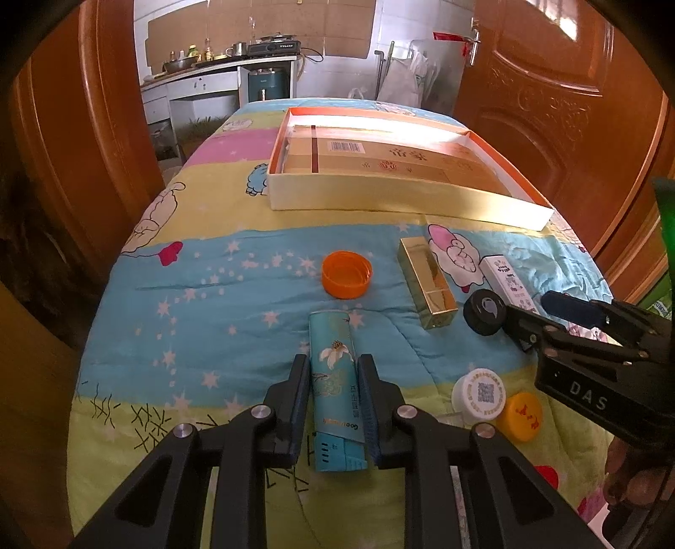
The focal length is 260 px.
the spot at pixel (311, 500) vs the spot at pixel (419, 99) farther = the spot at pixel (419, 99)
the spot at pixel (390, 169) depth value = 247 millimeters
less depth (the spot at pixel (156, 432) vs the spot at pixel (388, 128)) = the spot at pixel (156, 432)
